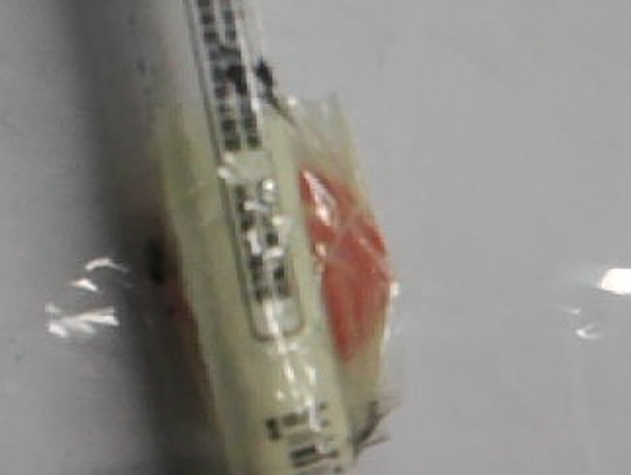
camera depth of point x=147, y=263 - 4.9 inches
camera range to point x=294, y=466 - 4.0 inches
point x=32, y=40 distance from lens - 4.8 inches
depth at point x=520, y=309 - 5.6 inches
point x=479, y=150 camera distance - 5.5 inches
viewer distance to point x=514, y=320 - 5.5 inches
